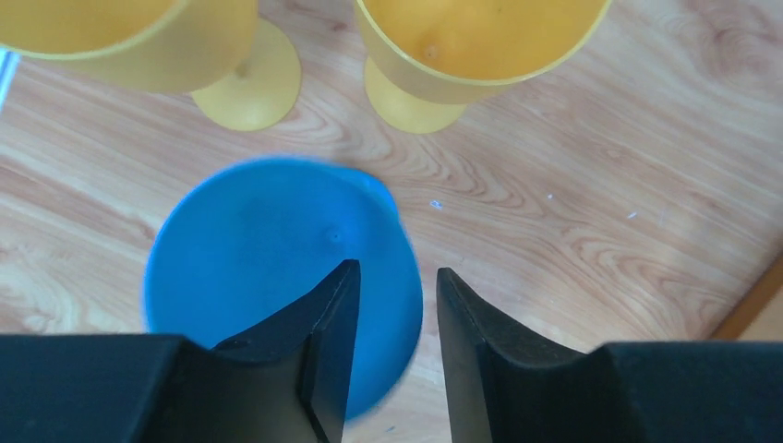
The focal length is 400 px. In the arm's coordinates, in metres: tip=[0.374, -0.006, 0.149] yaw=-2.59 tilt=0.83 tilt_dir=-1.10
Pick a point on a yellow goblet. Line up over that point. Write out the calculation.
Yellow goblet: pixel (452, 48)
Spot straight below the gripper: (384, 243)
Gap right in the picture: about 0.041 m
Gap up in the picture: about 0.127 m
Picture right, in the arm's axes = (cos(yaw), sin(yaw)) = (cos(-2.59), sin(-2.59)) = (-0.852, -0.524)
Picture up, in the arm's axes = (-sin(yaw), cos(yaw)) = (0.524, -0.852)
Move = gap right * picture right + gap up * picture up = 0.041 * (-0.852, -0.524) + 0.127 * (0.524, -0.852) = (0.032, -0.130) m
Target = tip + move = (0.374, -0.006) + (0.032, -0.130) = (0.406, -0.136) m
Distance to move = sqrt(0.032^2 + (-0.130)^2) = 0.134 m
Lined up before the move (within 0.02 m)? 0.134 >= 0.02, so no
